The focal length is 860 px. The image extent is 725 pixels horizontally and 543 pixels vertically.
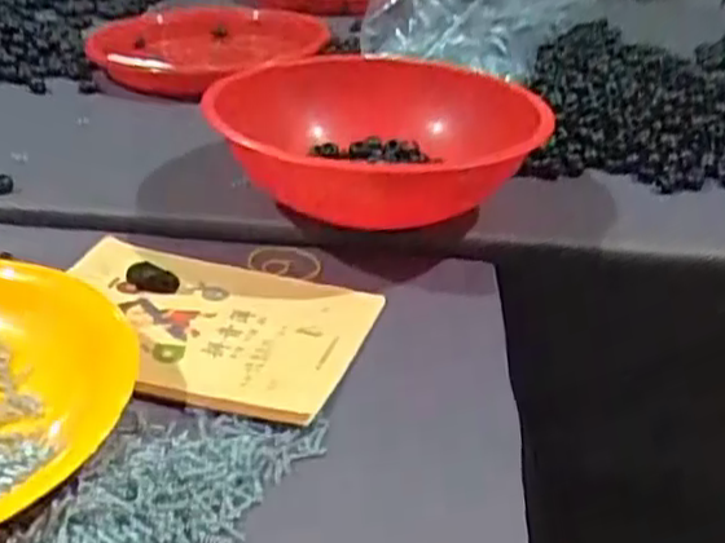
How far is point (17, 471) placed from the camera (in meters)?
0.394

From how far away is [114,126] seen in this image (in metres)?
0.774

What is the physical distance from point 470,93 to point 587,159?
0.138 m

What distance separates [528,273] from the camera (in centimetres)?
60.3

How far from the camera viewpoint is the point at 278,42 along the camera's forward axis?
39.85 inches

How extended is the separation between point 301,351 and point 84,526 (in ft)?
0.598

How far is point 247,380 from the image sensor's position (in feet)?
1.638

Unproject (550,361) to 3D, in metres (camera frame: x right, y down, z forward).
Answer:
(0.146, 0.070, 0.666)

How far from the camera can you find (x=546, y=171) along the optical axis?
731 millimetres

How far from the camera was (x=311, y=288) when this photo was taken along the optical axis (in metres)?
0.587

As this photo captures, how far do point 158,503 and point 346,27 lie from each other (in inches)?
33.47

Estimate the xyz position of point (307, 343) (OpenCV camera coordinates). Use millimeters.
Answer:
(-34, 44, 528)

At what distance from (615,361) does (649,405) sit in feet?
0.201

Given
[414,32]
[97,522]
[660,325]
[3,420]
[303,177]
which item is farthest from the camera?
[414,32]

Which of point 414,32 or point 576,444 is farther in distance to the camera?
point 414,32

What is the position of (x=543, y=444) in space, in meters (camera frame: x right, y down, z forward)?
(0.151, 0.144, 0.719)

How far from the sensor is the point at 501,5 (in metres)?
0.829

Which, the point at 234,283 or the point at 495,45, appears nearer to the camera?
the point at 234,283

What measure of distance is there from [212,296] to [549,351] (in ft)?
0.853

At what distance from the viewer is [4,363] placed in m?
0.480

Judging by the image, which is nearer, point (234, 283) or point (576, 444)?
point (234, 283)

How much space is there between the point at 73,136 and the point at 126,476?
0.481 meters

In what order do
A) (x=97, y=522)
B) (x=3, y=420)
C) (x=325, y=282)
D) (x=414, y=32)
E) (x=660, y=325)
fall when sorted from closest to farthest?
(x=97, y=522)
(x=3, y=420)
(x=325, y=282)
(x=660, y=325)
(x=414, y=32)
